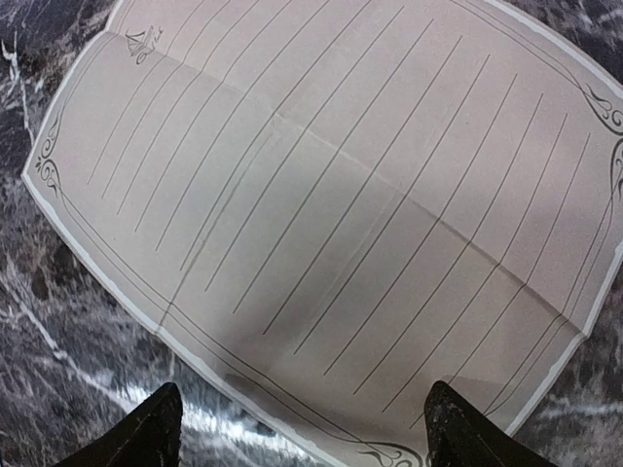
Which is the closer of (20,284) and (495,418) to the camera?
(495,418)

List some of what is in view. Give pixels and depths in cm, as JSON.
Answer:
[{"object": "lined letter", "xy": [321, 224], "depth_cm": 10.5}]

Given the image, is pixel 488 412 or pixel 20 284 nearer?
pixel 488 412

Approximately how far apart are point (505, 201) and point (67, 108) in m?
0.196

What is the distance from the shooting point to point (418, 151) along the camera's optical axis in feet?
0.326

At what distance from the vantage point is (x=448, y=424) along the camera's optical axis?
76 millimetres

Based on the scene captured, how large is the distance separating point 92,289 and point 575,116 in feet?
0.668

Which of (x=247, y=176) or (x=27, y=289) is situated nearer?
(x=247, y=176)

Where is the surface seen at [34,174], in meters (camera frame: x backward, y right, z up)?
(-0.135, -0.142, 0.032)

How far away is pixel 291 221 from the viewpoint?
4.20 inches

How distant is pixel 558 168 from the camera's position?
8.9 cm

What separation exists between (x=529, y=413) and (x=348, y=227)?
0.093 m

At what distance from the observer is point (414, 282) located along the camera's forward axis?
0.322 ft

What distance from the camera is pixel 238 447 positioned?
0.349 feet

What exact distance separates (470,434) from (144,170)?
0.451 ft

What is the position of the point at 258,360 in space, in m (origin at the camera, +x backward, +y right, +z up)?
(-0.107, -0.015, -0.042)

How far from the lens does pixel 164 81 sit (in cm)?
11.9

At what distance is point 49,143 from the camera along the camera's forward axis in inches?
5.28
